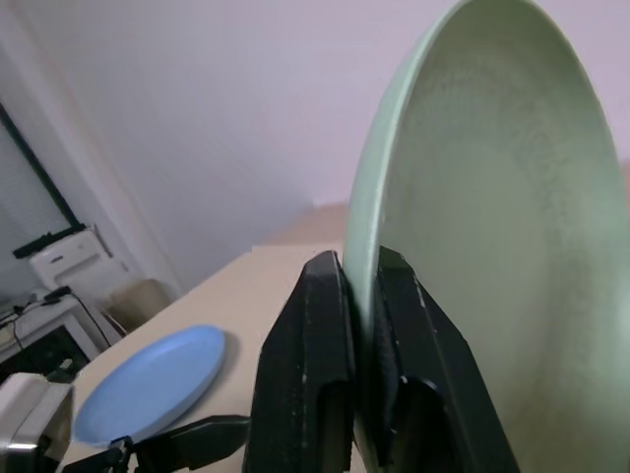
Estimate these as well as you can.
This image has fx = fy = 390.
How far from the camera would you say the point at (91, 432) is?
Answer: 439 mm
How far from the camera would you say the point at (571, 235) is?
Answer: 184 mm
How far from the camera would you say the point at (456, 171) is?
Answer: 135 mm
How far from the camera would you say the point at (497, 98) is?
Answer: 146 mm
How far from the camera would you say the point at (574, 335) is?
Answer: 174 mm
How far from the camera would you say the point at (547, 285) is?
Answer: 177 mm
